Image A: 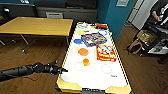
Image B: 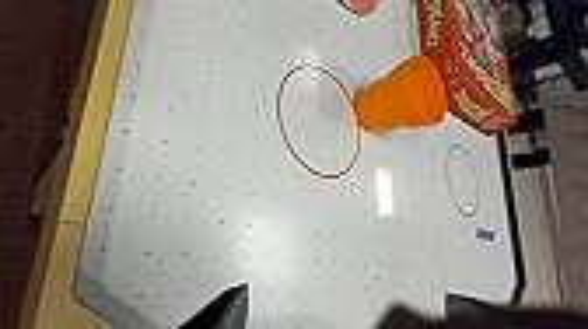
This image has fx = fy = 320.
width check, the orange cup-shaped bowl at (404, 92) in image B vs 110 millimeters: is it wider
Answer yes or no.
No.

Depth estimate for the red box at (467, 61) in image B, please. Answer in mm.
Depth: 522 millimeters.

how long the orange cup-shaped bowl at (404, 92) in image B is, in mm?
98 millimeters.

